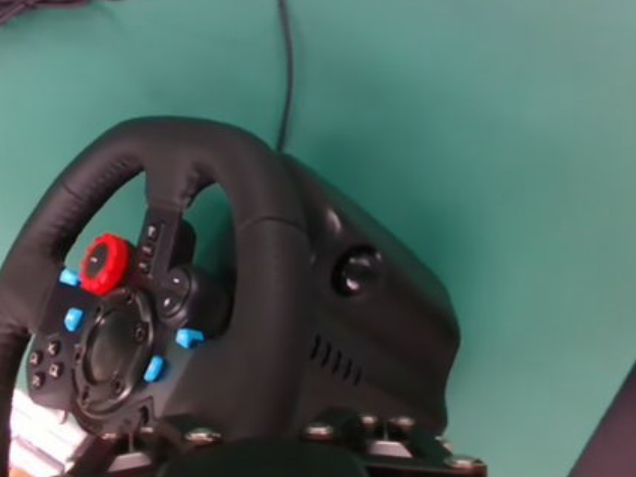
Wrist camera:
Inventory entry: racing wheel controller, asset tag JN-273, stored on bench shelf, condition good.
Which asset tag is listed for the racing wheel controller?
JN-273
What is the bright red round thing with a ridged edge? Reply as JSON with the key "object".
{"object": "rotary dial"}
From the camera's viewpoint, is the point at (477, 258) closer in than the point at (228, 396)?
No.
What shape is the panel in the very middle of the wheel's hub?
The panel in the middle of the hub is round.
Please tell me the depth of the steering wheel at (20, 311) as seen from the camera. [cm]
41.9 centimetres or so.
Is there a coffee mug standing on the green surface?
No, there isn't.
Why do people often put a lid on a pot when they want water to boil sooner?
A lid traps heat and steam, so the water warms up faster.
